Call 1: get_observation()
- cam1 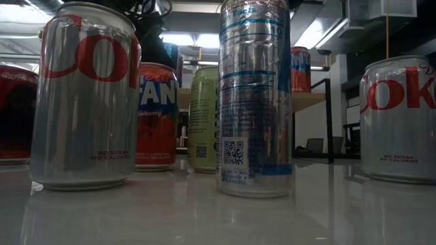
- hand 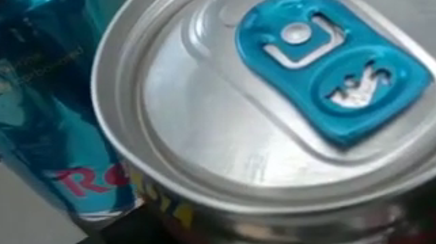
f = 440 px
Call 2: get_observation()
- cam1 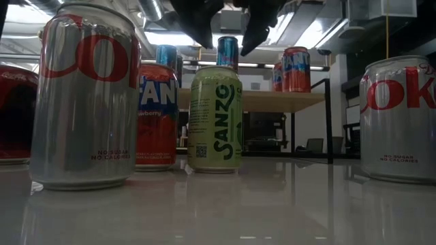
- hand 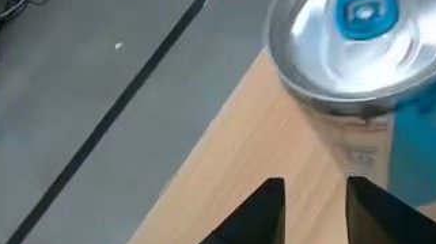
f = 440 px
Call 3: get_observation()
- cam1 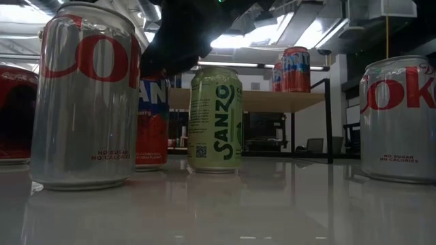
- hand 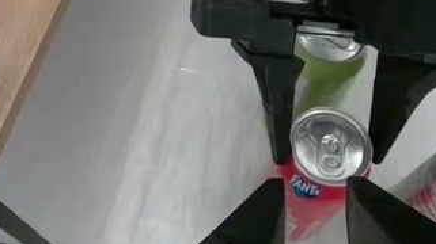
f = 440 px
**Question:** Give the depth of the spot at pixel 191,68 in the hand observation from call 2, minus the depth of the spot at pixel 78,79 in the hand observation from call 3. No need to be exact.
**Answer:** 1369 mm

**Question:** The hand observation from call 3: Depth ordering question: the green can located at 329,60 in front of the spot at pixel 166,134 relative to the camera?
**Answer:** yes

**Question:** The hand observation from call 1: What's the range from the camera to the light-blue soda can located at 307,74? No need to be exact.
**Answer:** 64 mm

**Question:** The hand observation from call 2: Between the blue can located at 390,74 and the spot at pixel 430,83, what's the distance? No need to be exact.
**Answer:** 8 mm

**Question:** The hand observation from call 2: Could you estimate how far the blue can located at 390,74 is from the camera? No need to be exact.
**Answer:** 89 mm

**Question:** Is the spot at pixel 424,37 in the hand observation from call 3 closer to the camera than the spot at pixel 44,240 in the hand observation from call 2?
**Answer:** yes

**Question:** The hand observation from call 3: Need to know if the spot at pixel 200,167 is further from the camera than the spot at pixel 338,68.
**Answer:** yes

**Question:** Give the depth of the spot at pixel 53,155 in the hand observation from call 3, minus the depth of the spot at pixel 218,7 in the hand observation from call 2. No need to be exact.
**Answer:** -1511 mm

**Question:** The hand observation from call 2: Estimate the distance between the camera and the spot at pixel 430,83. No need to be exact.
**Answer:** 86 mm

